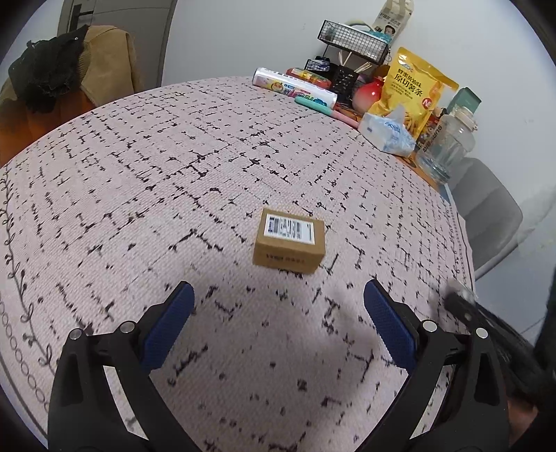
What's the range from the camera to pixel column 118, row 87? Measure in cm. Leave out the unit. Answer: 33.6
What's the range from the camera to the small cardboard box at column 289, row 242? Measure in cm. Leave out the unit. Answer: 13.6
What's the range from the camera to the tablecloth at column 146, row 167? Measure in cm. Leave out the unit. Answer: 17.4
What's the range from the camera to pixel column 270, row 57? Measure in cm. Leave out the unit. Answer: 84.5
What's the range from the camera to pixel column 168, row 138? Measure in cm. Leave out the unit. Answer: 21.2
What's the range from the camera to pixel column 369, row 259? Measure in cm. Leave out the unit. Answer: 18.9
